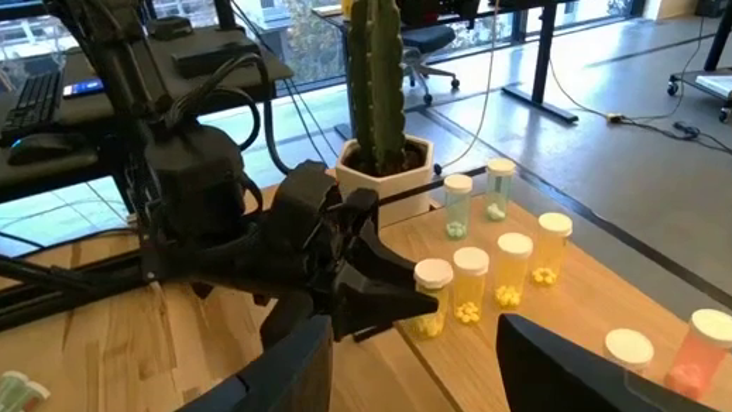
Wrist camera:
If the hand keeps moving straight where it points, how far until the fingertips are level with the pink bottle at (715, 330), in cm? Moving straight along its axis, the tool tip reaches the level of the pink bottle at (715, 330) after 14.3 centimetres.
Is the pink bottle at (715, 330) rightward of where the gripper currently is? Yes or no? Yes
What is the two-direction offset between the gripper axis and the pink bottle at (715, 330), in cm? Aligning the claw with the pink bottle at (715, 330) in gripper coordinates takes 19.3 centimetres to the right and 8.4 centimetres down.
